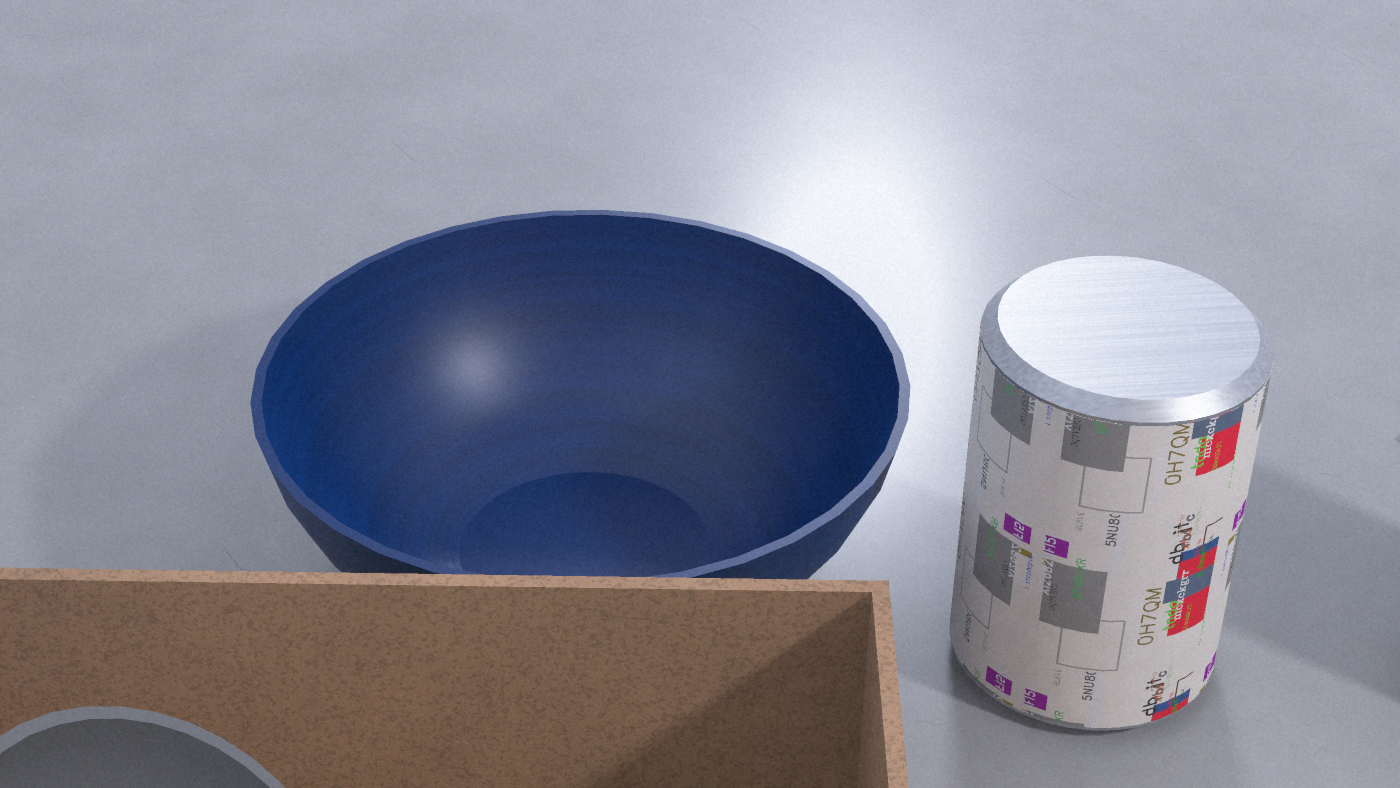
Of the can at column 1105, row 488 and the surface at column 341, row 489, the one with the larger depth is the surface at column 341, row 489.
The estimated depth of the surface at column 740, row 671 from the camera is 0.55 meters.
Along the camera's viewing axis, the bowl at column 582, row 403 is 0.71 meters out.
From where the picture was taken, the surface at column 196, row 562 is about 0.66 meters away.
In camera coordinates, the surface at column 398, row 405 has a depth of 0.68 meters.
